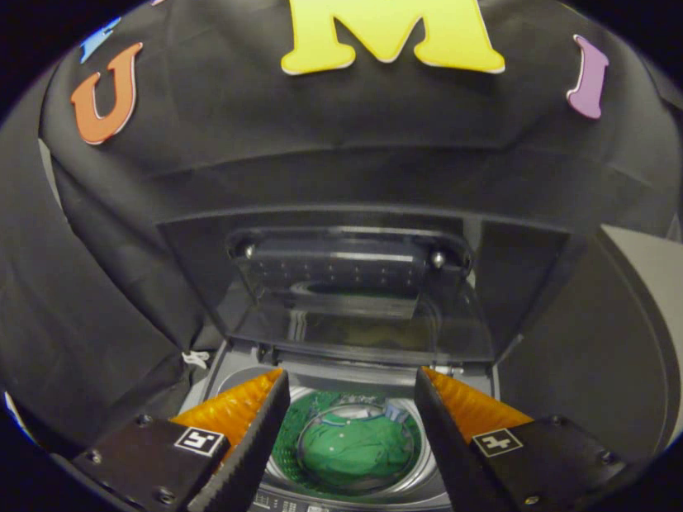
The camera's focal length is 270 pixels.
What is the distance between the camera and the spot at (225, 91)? 0.356 m.
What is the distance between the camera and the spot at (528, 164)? 0.424 m.
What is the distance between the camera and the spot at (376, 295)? 0.217 m.
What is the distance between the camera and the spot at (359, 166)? 0.471 m.
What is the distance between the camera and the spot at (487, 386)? 0.230 m.
